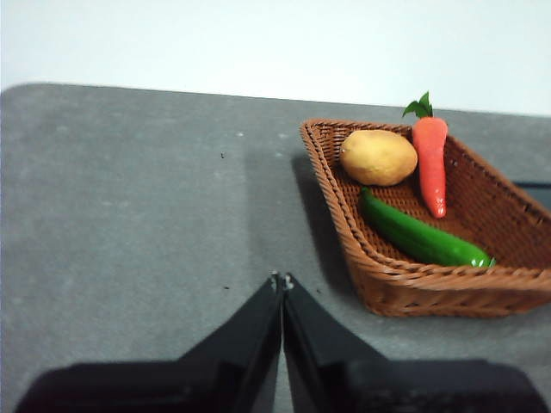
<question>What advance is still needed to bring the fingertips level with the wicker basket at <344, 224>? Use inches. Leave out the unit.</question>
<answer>5.9</answer>
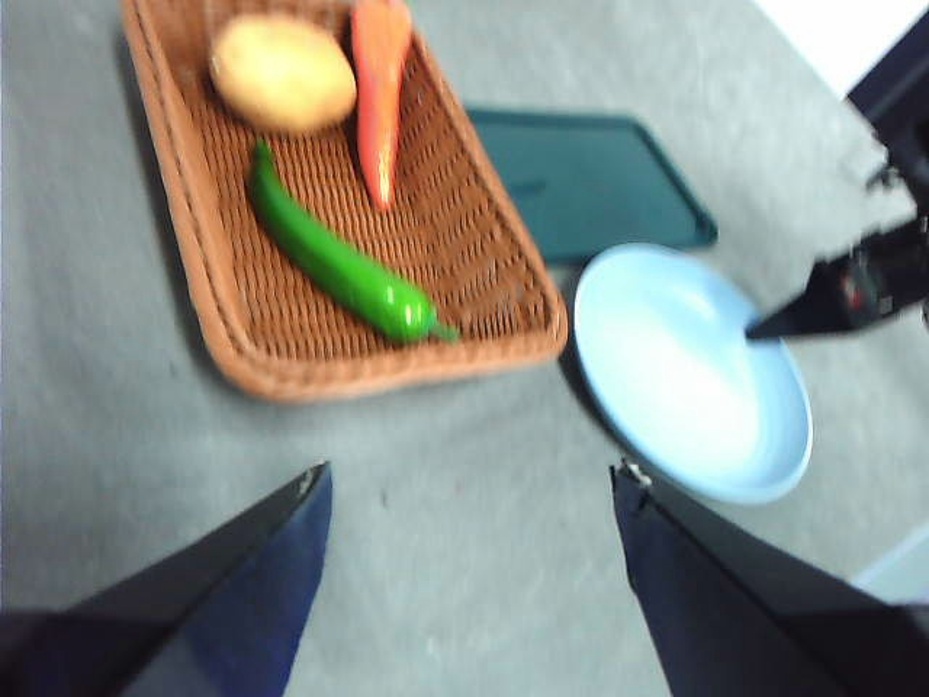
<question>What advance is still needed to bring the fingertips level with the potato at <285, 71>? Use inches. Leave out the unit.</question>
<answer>12.0</answer>
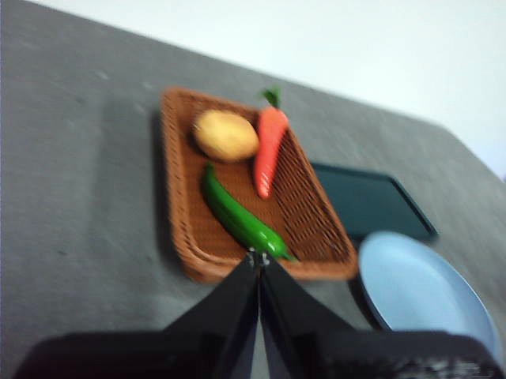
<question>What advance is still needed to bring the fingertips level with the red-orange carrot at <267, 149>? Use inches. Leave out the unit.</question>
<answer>13.7</answer>
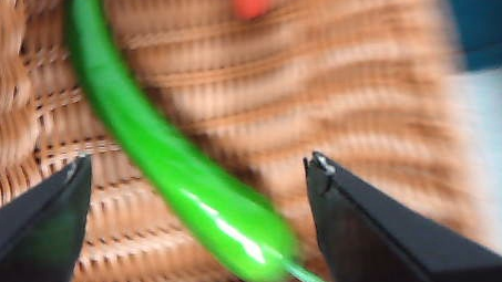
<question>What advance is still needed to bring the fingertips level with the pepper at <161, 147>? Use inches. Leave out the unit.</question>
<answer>2.3</answer>
